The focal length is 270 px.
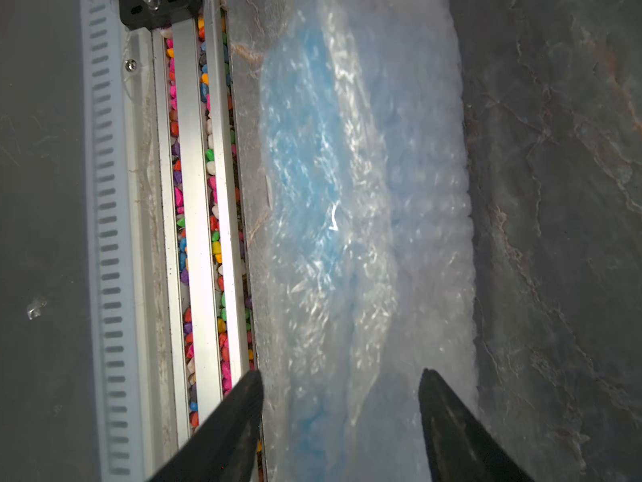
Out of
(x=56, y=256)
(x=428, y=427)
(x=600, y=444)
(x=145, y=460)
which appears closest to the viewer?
(x=428, y=427)

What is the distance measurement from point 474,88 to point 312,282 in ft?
0.524

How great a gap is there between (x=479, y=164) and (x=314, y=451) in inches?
8.18

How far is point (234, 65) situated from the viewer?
0.688 ft

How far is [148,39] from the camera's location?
9.08 inches

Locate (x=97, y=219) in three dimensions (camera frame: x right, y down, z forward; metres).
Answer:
(-0.186, -0.017, 0.238)

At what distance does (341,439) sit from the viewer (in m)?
0.182

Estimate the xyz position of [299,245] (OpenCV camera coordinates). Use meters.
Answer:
(-0.014, 0.003, 0.193)

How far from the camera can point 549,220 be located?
0.155 m

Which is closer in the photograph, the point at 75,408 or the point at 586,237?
the point at 586,237

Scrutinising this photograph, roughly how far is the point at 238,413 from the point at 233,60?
0.734 feet

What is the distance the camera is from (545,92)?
0.514 feet

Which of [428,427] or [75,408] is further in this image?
[75,408]

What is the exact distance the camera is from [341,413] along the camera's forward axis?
0.598 feet

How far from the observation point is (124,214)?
0.232 m

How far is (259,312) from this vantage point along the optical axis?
0.653ft

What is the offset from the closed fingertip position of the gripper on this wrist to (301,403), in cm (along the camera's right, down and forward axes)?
(-1.9, 5.5, 9.3)

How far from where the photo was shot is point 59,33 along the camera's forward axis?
25.4 cm

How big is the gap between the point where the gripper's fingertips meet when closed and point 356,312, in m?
0.088

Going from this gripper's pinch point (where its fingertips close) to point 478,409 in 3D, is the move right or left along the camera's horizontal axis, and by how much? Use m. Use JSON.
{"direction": "right", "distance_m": 0.090}

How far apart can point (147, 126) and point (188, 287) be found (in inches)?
4.99

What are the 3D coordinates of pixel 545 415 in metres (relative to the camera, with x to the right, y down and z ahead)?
(0.133, 0.096, 0.153)

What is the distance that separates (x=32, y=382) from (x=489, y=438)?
1.128 feet

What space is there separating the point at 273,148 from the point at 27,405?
0.953 ft

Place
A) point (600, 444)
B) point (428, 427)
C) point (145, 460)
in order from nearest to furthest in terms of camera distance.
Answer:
point (428, 427), point (600, 444), point (145, 460)

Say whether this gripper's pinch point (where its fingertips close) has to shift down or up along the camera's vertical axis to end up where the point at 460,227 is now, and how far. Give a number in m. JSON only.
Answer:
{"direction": "up", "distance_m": 0.057}

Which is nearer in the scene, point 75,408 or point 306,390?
point 306,390
